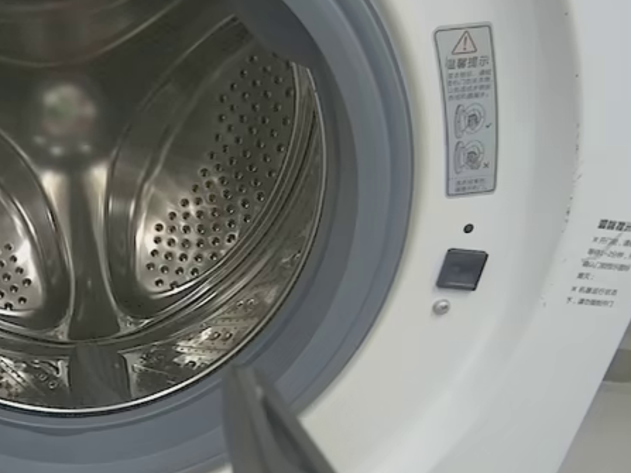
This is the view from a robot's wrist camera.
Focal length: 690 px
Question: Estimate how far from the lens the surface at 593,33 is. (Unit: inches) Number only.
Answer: 13.9

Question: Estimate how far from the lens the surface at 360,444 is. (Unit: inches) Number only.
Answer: 16.8

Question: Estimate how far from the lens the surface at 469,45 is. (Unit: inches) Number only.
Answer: 13.9

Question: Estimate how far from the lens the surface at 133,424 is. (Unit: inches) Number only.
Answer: 16.5

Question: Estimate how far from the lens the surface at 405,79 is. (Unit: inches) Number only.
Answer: 13.9

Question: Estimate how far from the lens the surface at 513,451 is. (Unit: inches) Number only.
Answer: 17.2

